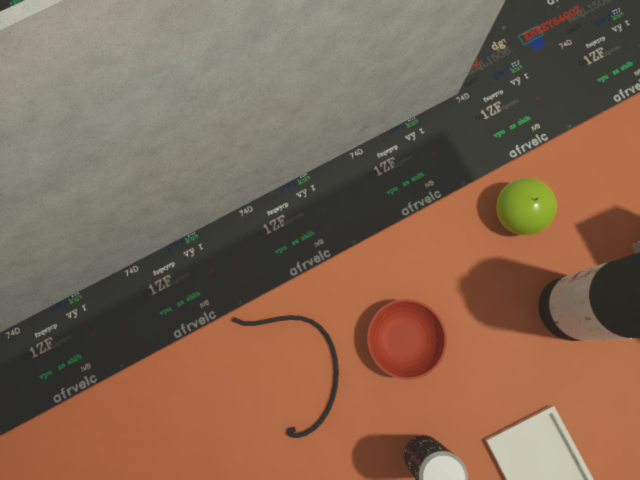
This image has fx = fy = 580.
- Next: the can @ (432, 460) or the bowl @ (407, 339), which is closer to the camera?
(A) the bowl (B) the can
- (B) the can
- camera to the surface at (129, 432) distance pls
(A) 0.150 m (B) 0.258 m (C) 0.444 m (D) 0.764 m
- (D) 0.764 m
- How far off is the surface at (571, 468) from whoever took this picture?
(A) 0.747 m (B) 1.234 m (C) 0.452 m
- (A) 0.747 m
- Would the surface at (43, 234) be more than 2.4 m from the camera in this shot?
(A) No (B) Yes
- (A) No
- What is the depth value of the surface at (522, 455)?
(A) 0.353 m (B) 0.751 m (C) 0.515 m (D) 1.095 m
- (B) 0.751 m
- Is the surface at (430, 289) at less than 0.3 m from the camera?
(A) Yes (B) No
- (B) No
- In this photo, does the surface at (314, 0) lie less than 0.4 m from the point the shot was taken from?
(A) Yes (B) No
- (B) No
